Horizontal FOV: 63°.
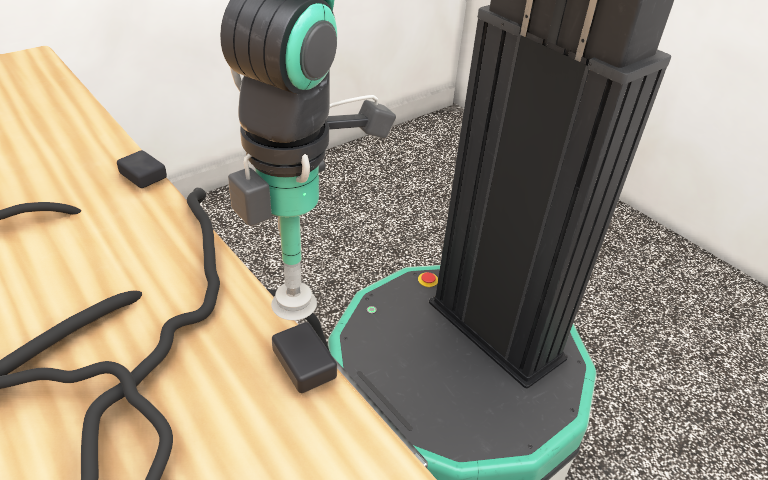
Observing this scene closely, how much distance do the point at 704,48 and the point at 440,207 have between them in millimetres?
898

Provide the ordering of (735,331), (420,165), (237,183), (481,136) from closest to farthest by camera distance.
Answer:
(237,183), (481,136), (735,331), (420,165)

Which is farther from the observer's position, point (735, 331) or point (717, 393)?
point (735, 331)

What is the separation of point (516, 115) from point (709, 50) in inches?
42.86

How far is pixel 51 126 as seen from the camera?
1.003 metres

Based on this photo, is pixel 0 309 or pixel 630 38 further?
pixel 630 38

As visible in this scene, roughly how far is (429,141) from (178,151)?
943 mm

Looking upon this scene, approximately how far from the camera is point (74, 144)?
96.6cm

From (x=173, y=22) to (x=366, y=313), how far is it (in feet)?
3.297

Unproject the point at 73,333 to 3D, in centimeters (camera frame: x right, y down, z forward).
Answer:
(-33.7, 10.1, 68.2)

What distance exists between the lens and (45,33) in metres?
1.550

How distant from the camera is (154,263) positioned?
0.773m

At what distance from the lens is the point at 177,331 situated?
27.24 inches

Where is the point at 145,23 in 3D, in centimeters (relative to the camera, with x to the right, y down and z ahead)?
(-64.1, -58.2, 169.1)

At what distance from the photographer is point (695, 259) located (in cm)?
196.6

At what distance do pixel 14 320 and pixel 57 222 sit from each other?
17.3 centimetres

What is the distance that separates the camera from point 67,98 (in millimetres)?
1074

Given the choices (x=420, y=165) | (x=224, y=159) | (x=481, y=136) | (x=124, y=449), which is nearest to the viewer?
(x=124, y=449)

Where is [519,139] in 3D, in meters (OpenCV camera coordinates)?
(0.220, -0.163, 1.019)

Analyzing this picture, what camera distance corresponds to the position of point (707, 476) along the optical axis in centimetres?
139.1

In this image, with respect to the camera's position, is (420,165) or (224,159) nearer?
(224,159)

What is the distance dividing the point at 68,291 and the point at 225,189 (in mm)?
1412

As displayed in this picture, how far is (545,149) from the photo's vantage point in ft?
3.227
